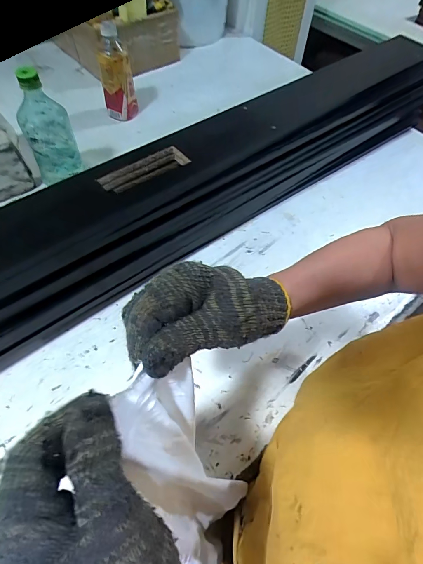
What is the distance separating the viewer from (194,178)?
46.2 cm

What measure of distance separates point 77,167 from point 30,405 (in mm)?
408

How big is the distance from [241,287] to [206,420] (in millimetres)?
269

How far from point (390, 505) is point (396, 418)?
0.040m

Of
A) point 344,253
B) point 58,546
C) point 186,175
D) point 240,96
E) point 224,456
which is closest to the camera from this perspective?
point 58,546

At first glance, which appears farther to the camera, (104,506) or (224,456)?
(224,456)

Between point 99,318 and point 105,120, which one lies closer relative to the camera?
point 99,318

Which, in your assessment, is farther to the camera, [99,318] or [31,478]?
[99,318]

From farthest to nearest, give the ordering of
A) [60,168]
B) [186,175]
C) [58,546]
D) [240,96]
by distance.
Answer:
[240,96]
[60,168]
[186,175]
[58,546]

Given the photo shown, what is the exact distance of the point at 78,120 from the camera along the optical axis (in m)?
0.755

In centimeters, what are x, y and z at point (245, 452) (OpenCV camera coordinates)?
(4.3, 21.6, 41.7)

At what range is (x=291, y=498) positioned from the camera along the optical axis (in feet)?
0.742

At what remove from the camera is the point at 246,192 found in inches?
22.11

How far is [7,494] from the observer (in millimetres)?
149

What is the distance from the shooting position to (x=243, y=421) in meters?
0.437

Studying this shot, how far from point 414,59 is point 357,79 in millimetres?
141

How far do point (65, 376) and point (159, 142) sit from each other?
14.23 inches

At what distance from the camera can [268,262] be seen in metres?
0.587

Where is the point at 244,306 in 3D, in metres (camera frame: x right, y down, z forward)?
(0.023, 0.017, 0.229)

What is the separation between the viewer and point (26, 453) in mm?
159

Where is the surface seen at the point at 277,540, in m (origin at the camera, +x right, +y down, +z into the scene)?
(0.045, 0.176, 0.224)

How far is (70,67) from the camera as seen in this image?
889 millimetres

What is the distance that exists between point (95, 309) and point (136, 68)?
80.9 cm
